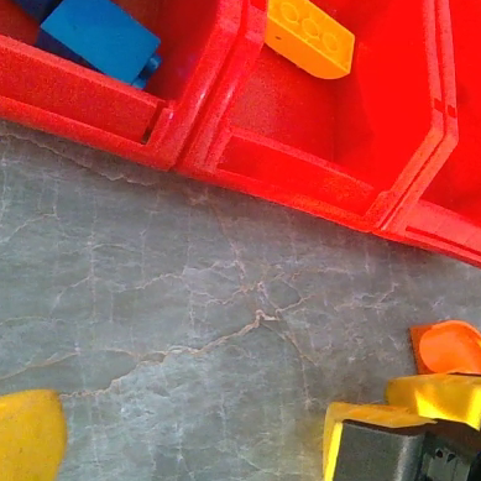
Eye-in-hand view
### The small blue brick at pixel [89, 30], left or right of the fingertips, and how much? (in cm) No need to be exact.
left: 9 cm

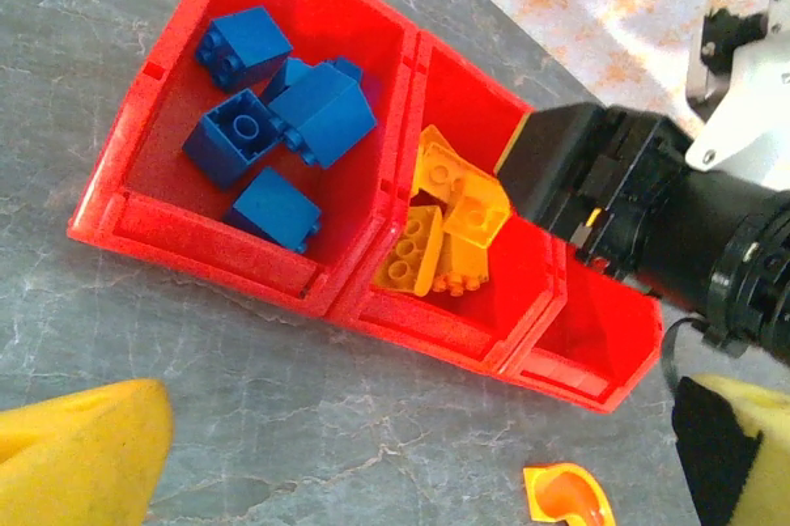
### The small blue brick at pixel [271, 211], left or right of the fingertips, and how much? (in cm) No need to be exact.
left: 8 cm

